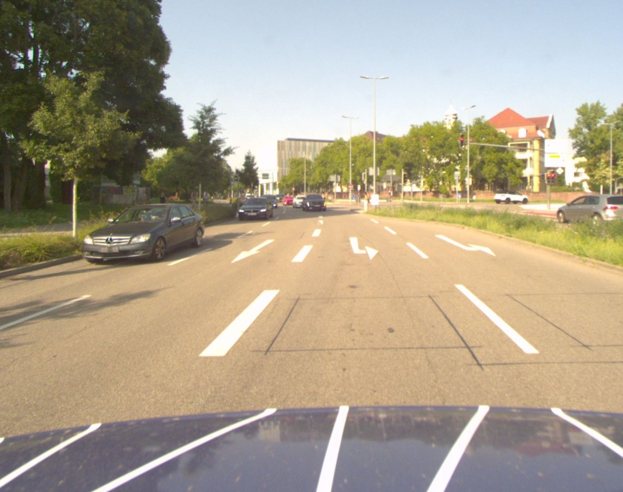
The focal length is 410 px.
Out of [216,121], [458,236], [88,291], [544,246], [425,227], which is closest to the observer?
[88,291]

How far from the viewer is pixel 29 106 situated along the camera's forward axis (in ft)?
59.9

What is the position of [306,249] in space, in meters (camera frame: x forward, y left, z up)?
(12.95, 0.08, -0.06)

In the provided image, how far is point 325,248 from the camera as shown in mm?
12932

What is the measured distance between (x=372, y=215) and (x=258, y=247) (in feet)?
47.2

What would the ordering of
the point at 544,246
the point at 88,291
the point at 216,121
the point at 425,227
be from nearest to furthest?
the point at 88,291 → the point at 544,246 → the point at 425,227 → the point at 216,121

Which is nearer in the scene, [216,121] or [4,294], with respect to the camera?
[4,294]

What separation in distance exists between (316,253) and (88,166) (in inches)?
286

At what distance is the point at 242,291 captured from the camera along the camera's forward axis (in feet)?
25.4

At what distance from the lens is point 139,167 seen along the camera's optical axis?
27028 millimetres

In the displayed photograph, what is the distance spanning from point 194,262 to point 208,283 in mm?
3186

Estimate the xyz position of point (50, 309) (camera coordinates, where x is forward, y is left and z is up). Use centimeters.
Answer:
(704, 406, -95)

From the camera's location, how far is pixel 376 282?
25.9 ft

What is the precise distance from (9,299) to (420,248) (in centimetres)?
959

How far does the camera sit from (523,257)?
982 centimetres

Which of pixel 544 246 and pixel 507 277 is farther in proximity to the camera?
pixel 544 246

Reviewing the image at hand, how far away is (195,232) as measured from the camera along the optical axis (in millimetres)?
13062

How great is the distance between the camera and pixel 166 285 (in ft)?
27.8

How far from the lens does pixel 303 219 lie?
26.9 metres

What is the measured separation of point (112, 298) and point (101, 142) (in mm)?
6761

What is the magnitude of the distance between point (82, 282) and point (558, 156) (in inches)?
1421

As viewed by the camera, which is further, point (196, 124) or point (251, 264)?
point (196, 124)

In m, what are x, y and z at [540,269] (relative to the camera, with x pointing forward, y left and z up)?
(8.40, -4.82, -0.49)
